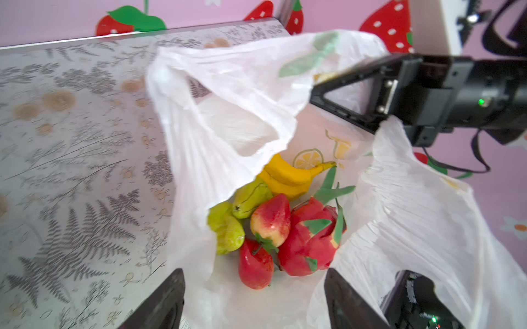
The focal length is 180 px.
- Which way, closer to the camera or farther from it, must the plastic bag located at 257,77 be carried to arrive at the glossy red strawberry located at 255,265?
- farther
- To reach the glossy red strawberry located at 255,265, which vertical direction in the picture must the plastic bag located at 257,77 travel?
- down
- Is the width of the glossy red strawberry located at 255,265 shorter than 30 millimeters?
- no
